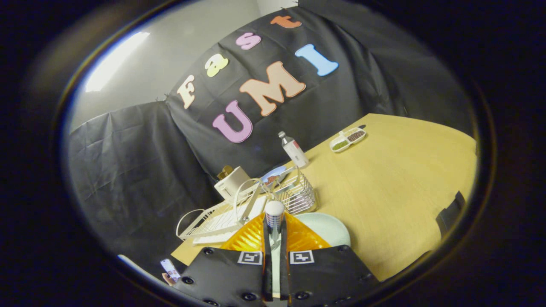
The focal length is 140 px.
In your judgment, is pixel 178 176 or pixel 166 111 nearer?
pixel 178 176

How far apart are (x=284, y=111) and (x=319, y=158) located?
0.495m

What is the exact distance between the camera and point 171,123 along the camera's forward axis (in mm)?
1068

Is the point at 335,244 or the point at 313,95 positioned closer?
the point at 335,244

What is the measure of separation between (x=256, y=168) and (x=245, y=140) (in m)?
0.274

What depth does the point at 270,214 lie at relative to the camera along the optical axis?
9.5 centimetres

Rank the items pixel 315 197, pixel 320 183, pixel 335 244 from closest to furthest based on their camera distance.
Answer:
pixel 335 244, pixel 315 197, pixel 320 183

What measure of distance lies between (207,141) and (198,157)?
208mm

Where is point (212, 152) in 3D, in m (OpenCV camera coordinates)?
(-0.586, -0.065, 1.178)

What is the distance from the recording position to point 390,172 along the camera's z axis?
22.8 cm

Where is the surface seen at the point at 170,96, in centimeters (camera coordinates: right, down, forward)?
(-117.8, -80.0, 105.0)

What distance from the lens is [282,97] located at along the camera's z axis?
841 mm

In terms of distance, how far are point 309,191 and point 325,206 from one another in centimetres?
6.1

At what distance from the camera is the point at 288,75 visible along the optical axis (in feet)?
2.504

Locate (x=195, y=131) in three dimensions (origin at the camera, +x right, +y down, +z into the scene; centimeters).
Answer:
(-77.1, -29.3, 113.4)

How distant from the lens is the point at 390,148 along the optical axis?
296 millimetres

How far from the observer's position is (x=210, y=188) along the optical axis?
1.095 m

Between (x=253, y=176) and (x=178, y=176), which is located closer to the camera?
(x=178, y=176)

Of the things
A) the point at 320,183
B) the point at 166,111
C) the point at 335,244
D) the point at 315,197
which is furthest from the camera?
the point at 166,111

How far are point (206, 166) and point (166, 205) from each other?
23.61 inches

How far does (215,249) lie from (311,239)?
0.071 meters

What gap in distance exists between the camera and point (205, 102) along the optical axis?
101.7 cm

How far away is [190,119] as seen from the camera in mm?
1104
